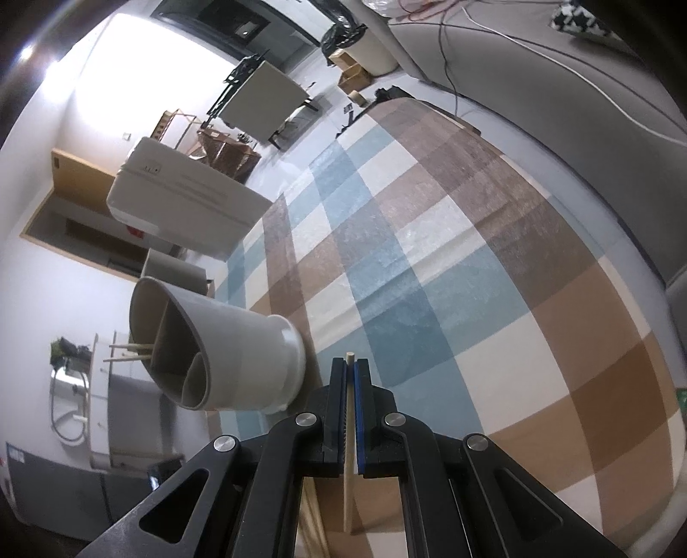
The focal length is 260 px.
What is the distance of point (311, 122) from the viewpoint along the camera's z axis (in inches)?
51.17

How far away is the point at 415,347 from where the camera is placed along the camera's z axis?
7.78 inches

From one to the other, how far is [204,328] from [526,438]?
0.25 meters

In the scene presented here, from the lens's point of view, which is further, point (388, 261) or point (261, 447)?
point (388, 261)

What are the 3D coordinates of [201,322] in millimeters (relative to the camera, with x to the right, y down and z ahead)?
(-121, 19, 189)

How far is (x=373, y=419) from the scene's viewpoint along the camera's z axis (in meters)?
0.08

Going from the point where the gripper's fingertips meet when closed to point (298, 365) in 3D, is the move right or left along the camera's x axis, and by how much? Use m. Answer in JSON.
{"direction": "left", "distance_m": 0.053}

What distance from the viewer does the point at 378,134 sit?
0.991 ft

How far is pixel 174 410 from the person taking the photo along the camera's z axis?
154.2 centimetres

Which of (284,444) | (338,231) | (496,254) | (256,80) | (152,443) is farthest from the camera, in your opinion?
(152,443)

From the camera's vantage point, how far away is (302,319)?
29.1 centimetres

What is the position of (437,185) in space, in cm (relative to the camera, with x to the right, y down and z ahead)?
(8.1, -10.5, 22.2)

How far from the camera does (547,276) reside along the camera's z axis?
14.4cm

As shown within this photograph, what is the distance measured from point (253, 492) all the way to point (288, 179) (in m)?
1.37

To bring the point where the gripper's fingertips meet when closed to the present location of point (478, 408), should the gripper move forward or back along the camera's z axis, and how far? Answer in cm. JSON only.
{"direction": "forward", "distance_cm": 2.4}

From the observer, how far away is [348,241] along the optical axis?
10.93 inches

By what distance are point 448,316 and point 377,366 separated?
72 mm

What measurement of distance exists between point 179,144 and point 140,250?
1.84m

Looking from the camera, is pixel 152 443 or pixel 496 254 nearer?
pixel 496 254

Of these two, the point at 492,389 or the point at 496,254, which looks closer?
the point at 492,389

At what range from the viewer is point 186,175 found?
0.74 meters

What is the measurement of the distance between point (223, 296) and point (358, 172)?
1.092ft

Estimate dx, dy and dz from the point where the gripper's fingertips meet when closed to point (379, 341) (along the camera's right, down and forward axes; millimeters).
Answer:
(23, 0, 91)

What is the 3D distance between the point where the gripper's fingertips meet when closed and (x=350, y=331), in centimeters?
11.4

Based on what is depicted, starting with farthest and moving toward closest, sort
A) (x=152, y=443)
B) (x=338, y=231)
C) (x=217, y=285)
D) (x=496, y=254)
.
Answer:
(x=152, y=443), (x=217, y=285), (x=338, y=231), (x=496, y=254)

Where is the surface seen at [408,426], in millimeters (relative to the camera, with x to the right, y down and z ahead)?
(18, 40, 74)

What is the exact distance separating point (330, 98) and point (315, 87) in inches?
19.30
